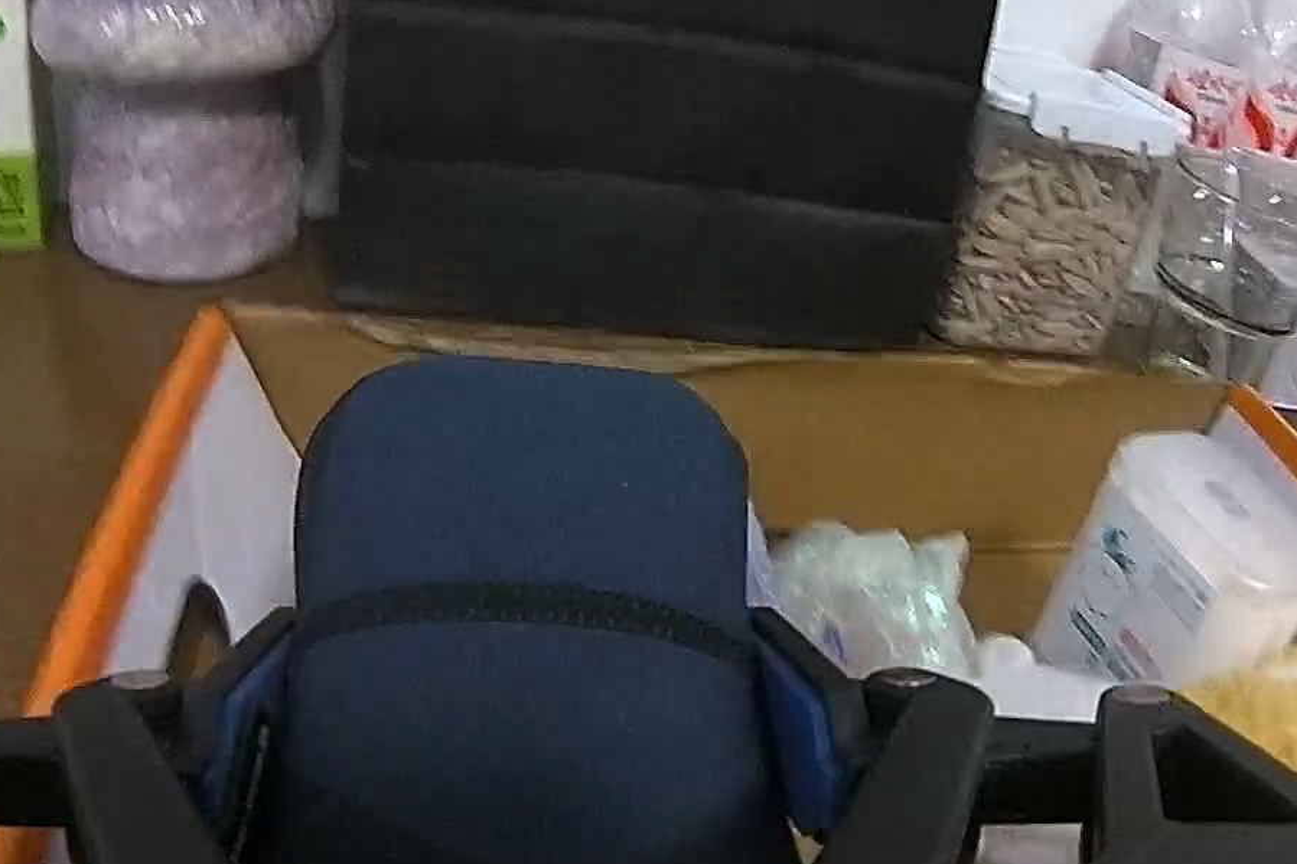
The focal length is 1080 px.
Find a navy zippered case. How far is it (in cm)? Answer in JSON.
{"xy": [522, 553], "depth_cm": 12.5}
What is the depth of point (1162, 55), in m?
0.456
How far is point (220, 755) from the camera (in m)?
0.100
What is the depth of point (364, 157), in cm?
42.5
